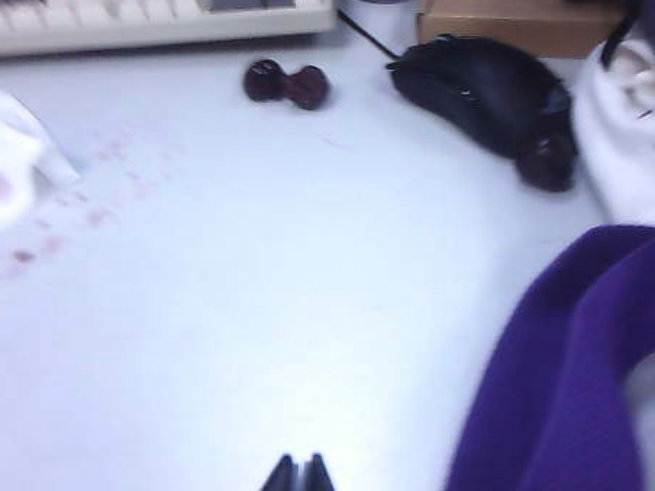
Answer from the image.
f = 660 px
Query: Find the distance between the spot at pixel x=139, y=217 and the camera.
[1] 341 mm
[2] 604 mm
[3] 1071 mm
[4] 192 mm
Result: [1]
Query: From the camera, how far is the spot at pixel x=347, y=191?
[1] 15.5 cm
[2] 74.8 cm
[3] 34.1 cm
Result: [3]
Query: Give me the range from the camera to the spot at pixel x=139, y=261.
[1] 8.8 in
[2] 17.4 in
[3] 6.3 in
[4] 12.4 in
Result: [4]
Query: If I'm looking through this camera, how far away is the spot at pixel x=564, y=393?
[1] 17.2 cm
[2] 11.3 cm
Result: [1]
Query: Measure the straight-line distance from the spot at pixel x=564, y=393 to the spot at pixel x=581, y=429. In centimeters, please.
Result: 1.0 cm
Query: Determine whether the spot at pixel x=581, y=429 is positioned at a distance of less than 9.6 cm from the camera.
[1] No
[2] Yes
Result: [1]
